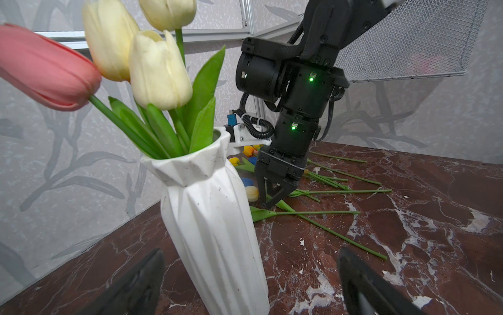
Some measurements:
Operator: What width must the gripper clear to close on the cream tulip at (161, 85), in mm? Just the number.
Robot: 31
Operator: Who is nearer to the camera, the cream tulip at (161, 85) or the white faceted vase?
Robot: cream tulip
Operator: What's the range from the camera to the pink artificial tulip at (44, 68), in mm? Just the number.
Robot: 92
